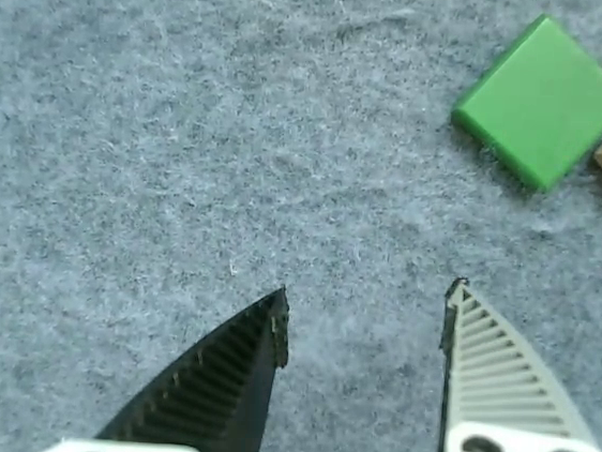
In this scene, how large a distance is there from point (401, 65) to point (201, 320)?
9.9 cm

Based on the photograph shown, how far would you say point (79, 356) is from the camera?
159mm

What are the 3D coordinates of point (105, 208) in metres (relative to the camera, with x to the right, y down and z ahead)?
(-0.061, -0.005, 0.153)

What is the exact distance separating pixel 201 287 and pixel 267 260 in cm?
2.3

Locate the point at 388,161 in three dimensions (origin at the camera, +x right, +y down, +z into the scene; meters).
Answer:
(0.026, -0.019, 0.145)

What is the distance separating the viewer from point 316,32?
5.62 inches

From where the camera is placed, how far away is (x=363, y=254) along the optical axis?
148 mm

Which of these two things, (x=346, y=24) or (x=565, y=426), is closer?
(x=565, y=426)

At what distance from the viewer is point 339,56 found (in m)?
0.14

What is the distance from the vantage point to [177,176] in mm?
150

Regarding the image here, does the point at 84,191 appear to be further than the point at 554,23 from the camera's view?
Yes

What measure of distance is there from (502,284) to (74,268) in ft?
0.44

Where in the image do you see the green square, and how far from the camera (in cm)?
(543, 98), 13.1 cm

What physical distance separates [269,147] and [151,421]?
88 millimetres

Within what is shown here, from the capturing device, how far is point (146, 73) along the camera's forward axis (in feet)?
0.48

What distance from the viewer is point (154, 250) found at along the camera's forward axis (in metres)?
0.15

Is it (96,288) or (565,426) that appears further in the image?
(96,288)

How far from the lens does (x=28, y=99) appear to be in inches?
5.96
